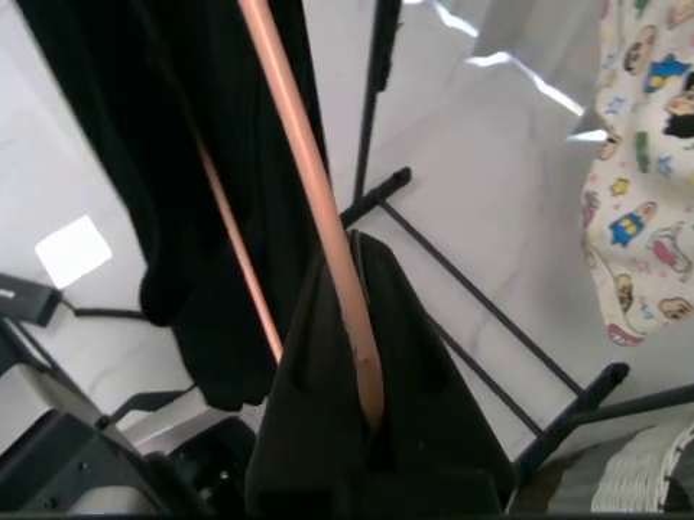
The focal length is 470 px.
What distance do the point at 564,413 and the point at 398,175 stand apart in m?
0.72

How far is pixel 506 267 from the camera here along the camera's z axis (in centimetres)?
125.6

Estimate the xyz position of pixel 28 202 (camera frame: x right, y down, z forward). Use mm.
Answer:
(-910, -164, 1251)

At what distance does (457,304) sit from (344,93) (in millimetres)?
745

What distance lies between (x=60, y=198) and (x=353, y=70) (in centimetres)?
97.5

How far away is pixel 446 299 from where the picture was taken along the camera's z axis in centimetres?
121.4

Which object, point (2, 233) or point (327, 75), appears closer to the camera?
point (2, 233)

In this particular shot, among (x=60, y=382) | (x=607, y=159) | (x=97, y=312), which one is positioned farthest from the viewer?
(x=97, y=312)

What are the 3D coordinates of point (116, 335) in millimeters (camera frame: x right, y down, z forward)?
(-576, 189, 1117)

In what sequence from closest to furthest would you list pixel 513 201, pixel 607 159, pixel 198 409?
1. pixel 607 159
2. pixel 198 409
3. pixel 513 201

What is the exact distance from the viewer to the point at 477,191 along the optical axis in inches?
52.86

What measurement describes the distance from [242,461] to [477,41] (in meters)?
1.37

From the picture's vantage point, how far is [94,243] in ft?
3.96

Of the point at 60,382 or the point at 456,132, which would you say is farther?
the point at 456,132

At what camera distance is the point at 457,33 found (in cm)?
155.2

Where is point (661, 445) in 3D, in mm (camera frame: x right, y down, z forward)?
(436, 259, 681)

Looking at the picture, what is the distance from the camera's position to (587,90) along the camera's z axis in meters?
1.36

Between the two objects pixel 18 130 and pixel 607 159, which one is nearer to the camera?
pixel 607 159

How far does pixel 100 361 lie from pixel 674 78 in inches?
46.96

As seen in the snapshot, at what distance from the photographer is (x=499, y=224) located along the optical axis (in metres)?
1.30

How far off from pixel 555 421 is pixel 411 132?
0.86 meters

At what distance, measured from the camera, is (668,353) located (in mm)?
1182

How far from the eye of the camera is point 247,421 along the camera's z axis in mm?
841
